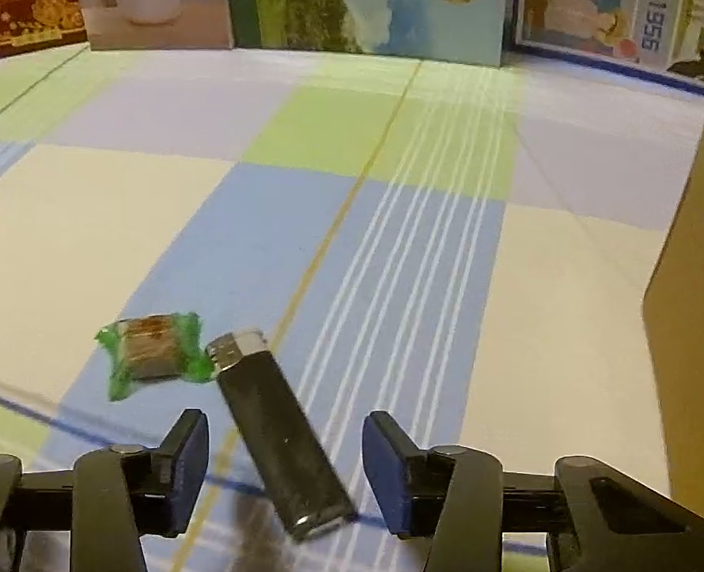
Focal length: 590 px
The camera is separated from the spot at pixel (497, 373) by 222 millimetres.
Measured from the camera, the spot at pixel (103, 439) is 199 millimetres away.
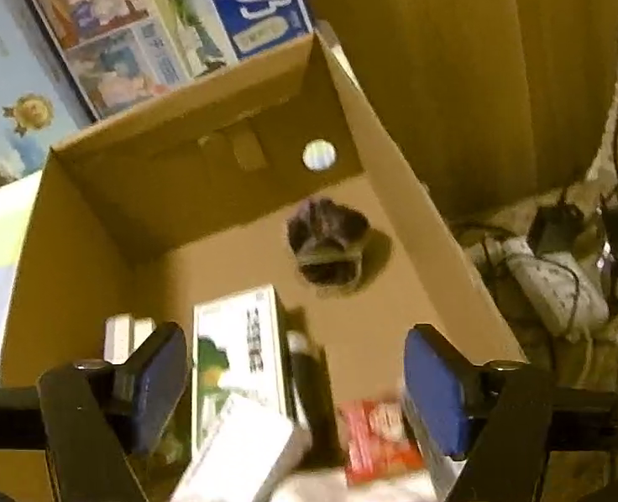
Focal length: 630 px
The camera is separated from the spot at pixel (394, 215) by 416 millimetres.
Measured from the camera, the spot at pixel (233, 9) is 628 millimetres away.
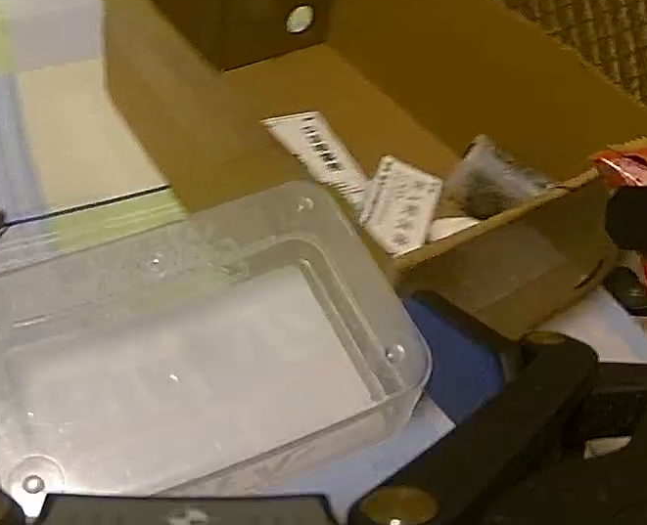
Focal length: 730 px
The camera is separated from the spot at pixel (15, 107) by 531 millimetres.
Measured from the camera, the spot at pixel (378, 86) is 611 millimetres away.
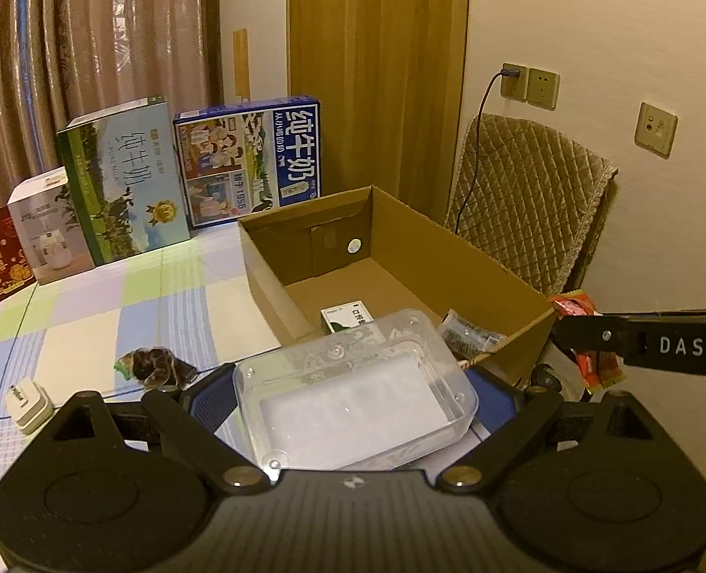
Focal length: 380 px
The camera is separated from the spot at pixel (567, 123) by 691 millimetres.
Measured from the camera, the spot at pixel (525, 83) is 749 millimetres away.
